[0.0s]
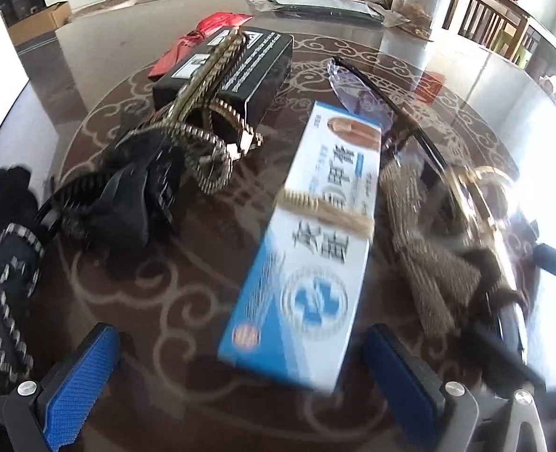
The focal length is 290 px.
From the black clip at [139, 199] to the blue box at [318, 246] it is 7.1 cm.
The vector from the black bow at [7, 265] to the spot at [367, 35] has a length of 39.2 cm.
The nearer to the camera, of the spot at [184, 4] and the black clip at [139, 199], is the black clip at [139, 199].
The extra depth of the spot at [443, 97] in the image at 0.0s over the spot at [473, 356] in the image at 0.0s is 12.1 cm.
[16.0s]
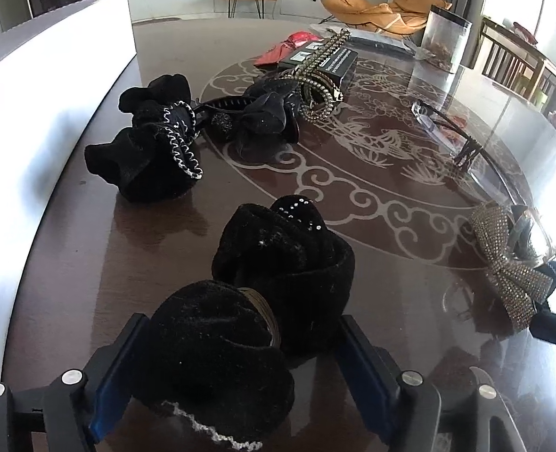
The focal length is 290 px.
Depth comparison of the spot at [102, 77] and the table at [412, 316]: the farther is the spot at [102, 77].
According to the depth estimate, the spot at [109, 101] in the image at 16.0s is 22.7 cm from the camera.
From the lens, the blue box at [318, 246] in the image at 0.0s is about 10.7 cm away.
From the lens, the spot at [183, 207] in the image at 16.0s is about 15.6 cm away.
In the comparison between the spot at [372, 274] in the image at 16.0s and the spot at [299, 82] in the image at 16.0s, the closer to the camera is the spot at [372, 274] in the image at 16.0s.
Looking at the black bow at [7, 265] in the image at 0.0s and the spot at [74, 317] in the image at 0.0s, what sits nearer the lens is the black bow at [7, 265] in the image at 0.0s.
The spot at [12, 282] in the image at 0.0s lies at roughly 8.1 cm from the camera.
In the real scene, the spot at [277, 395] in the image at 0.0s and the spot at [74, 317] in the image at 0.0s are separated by 9.6 cm, point to point.
